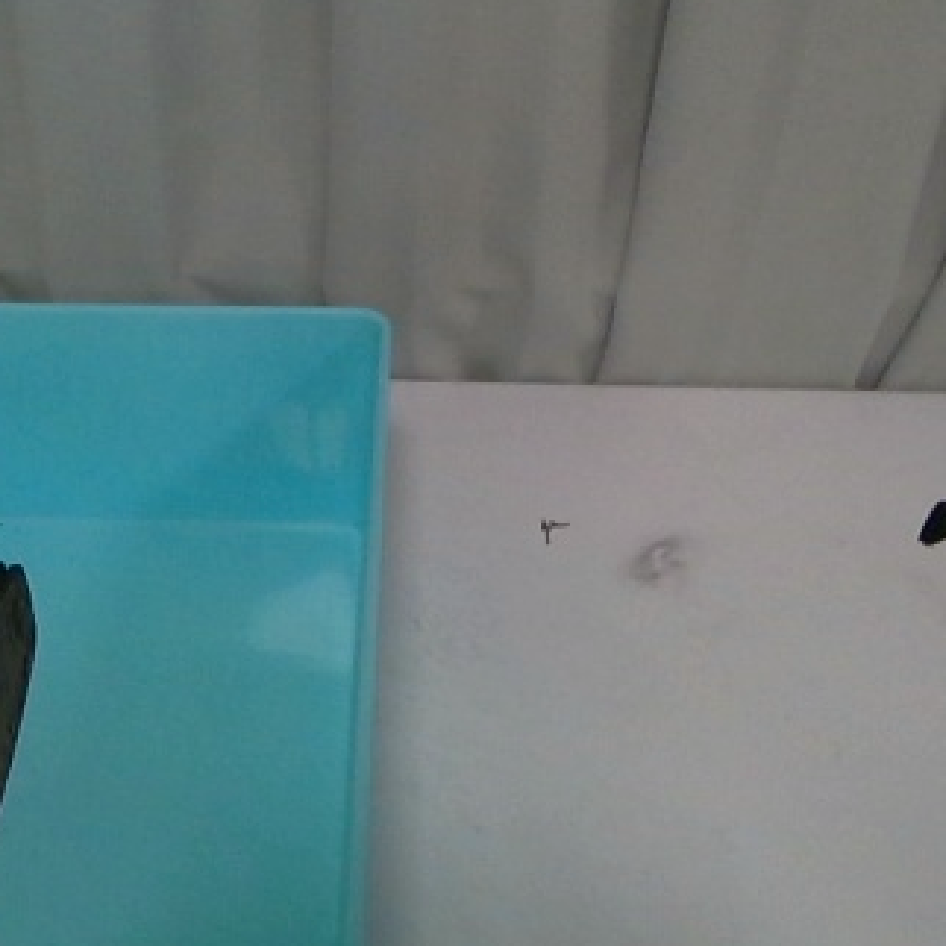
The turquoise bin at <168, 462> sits 15 in from the gripper's fingertips.
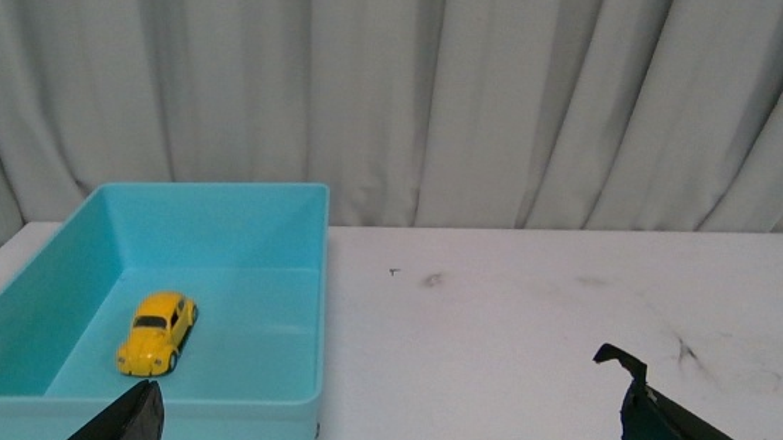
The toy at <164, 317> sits 16 in from the gripper's fingertips.
